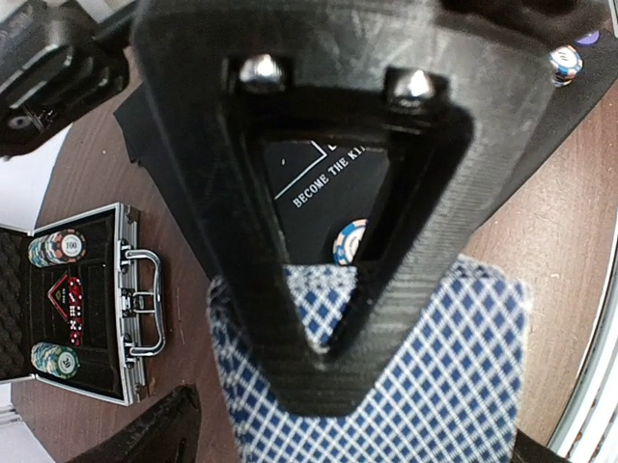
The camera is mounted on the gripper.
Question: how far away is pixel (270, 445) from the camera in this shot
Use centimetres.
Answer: approximately 6.2cm

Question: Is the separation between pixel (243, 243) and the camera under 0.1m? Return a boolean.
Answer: true

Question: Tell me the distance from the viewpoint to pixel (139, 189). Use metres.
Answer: approximately 0.323m

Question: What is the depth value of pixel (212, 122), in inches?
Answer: approximately 1.6in

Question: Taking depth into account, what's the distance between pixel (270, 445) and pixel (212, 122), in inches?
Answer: approximately 2.6in

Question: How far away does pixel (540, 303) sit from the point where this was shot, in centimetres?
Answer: approximately 21.0cm

